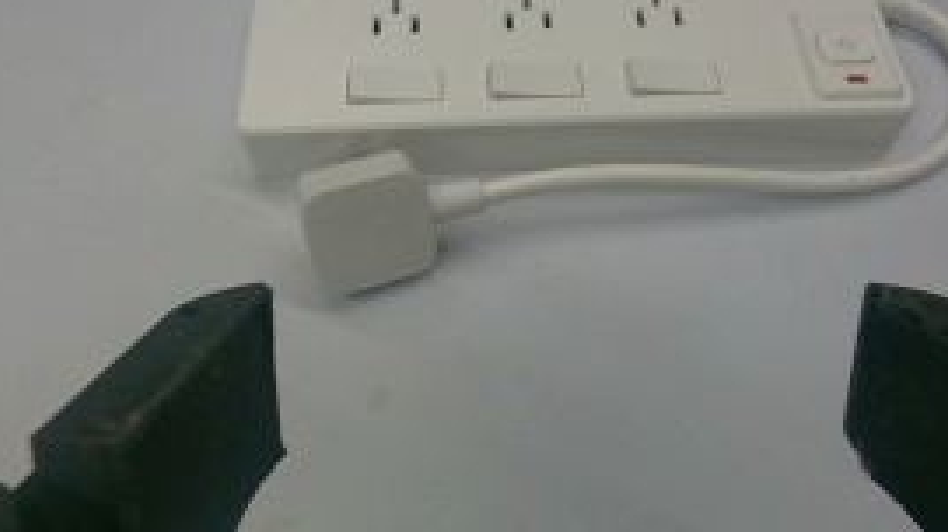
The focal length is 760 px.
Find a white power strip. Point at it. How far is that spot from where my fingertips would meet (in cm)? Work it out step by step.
Where the fingertips would meet: at (552, 323), depth ~ 11.2 cm
White power strip: at (575, 43), depth ~ 24.8 cm
Forward = object depth - fingertip depth = 24.8 - 11.2 = 13.6 cm
Right of the fingertips ~ 1.8 cm
Down from the fingertips ~ -8.3 cm
Distance = sqrt(forward**2 + right**2 + down**2) = sqrt(13.6**2 + 1.8**2 + (-8.3)**2) = 16.0 cm
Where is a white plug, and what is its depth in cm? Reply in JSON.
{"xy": [365, 222], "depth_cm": 21.3}
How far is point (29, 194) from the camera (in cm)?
24.8
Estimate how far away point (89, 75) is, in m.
0.272
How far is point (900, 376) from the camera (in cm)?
8.7
